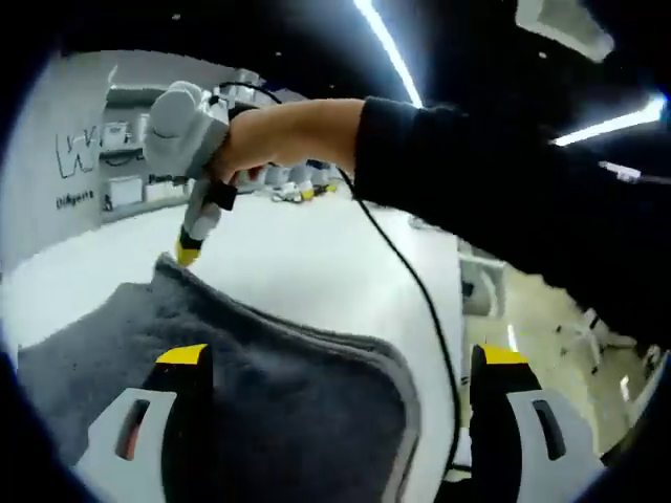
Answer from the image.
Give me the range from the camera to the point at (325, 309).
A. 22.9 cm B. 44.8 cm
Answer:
A
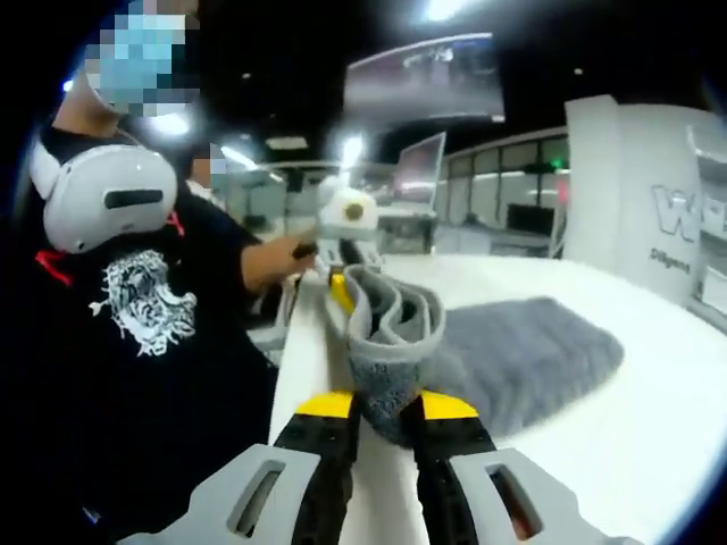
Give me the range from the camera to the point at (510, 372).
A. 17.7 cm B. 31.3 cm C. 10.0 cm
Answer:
A
